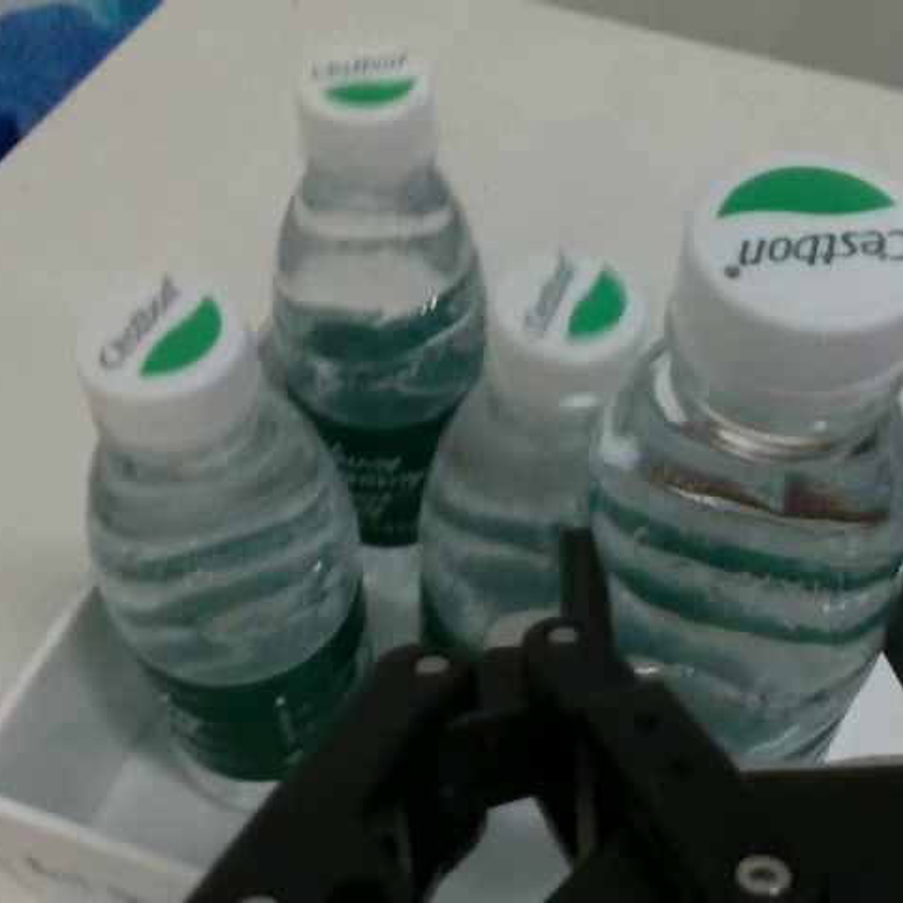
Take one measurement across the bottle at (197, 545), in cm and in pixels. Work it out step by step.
Actual size ≈ 6.2 cm
Opposite edges: (102, 595), (338, 474)
Size in pixels = √((338 - 102)² + (595 - 474)²) = 265 px
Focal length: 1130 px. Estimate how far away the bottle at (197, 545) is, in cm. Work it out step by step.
Depth = focal length · actual size / size in pixels = 1130 · 6.2 / 265 = 26.4 cm
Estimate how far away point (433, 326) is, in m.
0.32
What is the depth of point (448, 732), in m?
0.13
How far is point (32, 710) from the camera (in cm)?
31.2
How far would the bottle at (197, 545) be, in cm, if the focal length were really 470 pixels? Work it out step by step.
Depth = focal length · actual size / size in pixels = 470 · 6.2 / 265 = 11.0 cm
